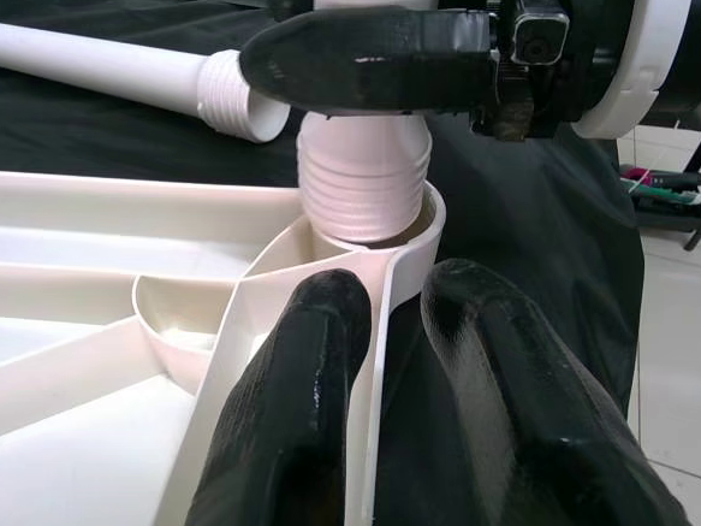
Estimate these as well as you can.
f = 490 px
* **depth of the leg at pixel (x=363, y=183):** 155 mm.
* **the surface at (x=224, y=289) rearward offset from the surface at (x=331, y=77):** 68 mm.
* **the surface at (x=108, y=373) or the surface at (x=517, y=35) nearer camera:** The surface at (x=517, y=35).
